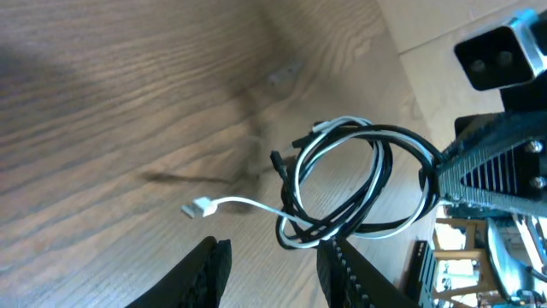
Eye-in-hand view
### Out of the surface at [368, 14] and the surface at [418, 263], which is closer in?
the surface at [418, 263]

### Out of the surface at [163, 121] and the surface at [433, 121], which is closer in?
the surface at [163, 121]

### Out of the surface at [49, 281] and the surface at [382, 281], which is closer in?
the surface at [382, 281]

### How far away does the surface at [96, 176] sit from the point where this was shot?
194 mm

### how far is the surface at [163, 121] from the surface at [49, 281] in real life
133 mm

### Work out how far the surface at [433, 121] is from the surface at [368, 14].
359 mm

